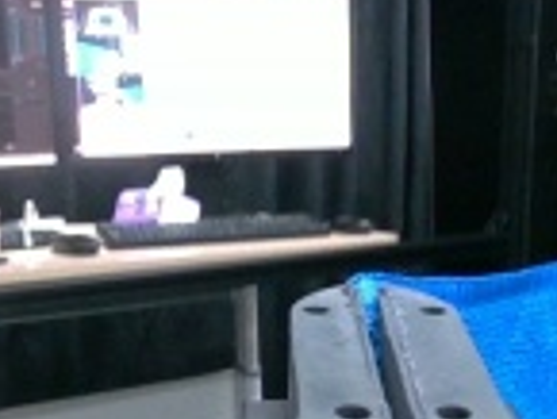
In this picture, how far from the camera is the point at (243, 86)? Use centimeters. 180
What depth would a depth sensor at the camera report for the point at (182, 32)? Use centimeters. 175
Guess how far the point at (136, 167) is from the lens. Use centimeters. 202
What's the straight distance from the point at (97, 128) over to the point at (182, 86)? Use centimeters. 19
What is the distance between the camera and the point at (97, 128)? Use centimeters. 172
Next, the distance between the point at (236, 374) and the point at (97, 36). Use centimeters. 79
